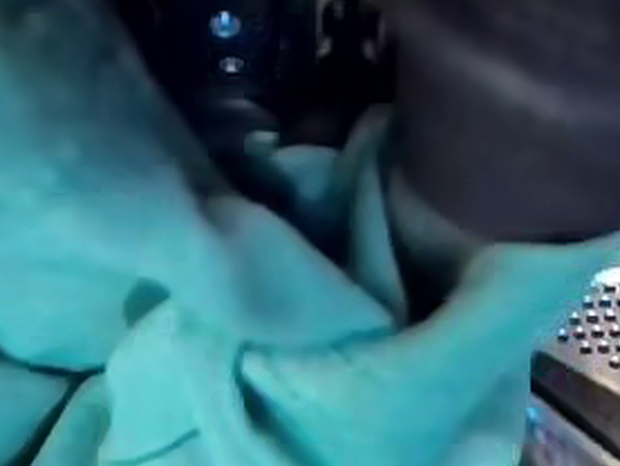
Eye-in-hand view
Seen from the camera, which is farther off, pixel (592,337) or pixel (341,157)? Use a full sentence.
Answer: Depth comparison of pixel (592,337) and pixel (341,157): the farther is pixel (592,337).
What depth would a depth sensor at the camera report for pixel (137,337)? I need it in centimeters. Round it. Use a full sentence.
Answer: Measured from the camera, pixel (137,337) is 9cm away.
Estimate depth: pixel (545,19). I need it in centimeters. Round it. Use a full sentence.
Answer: The scene depth at pixel (545,19) is 5cm.
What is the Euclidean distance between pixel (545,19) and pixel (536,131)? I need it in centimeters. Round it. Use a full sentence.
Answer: The distance from pixel (545,19) to pixel (536,131) is 1cm.
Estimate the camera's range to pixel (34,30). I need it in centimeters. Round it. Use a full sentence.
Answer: Pixel (34,30) has a depth from the camera of 7cm.
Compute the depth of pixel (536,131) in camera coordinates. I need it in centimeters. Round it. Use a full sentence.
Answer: In this image, the depth of pixel (536,131) is roughly 6cm.
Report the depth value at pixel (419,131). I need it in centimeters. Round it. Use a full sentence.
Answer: Pixel (419,131) lies at roughly 7cm from the camera.
